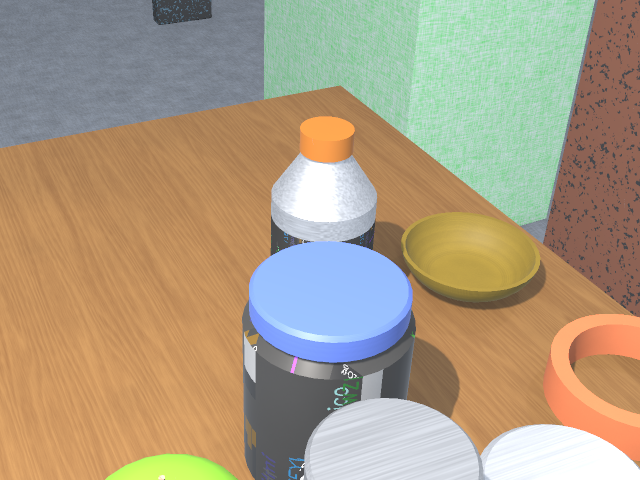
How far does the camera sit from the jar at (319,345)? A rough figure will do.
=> ~357 millimetres
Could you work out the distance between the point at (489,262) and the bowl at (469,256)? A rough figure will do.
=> ~15 millimetres
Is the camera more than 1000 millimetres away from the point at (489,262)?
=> Nope
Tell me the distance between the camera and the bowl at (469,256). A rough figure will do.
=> ~599 millimetres
